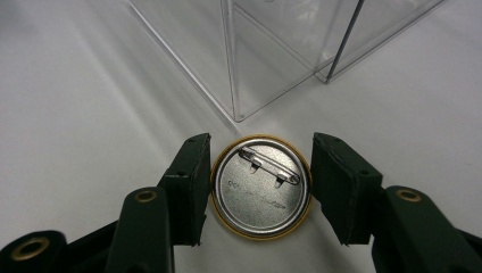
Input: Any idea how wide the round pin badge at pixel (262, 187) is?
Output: Looks like 4cm.
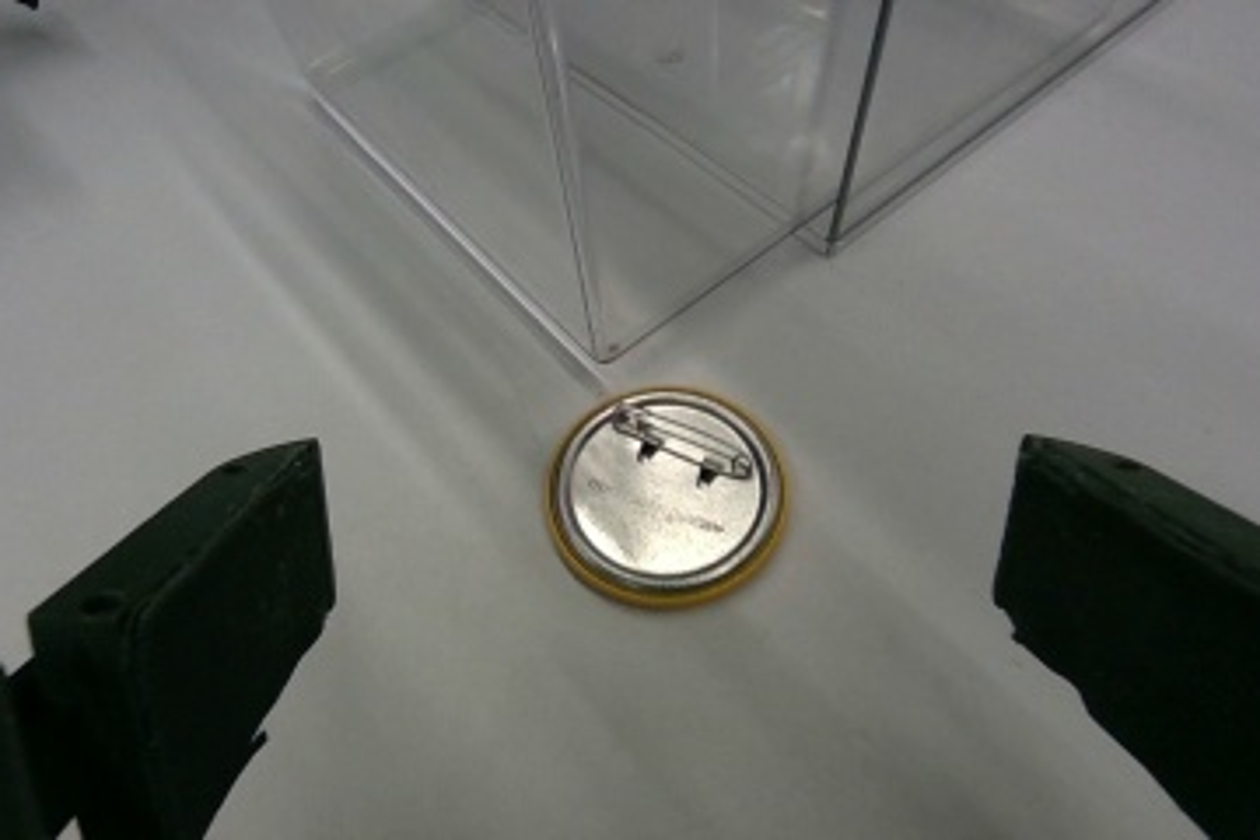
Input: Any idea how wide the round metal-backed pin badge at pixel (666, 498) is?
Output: Looks like 4cm.
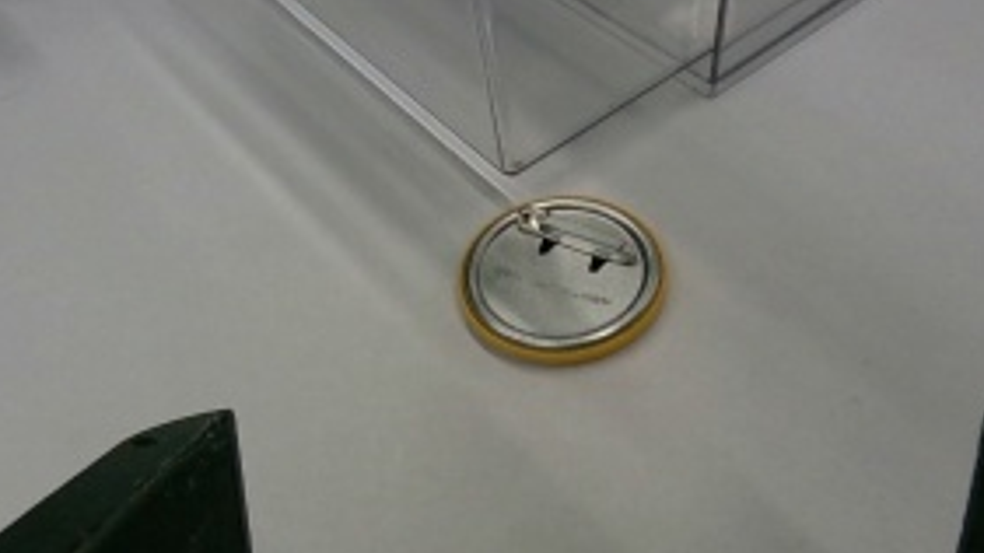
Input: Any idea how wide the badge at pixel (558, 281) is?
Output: Looks like 4cm.
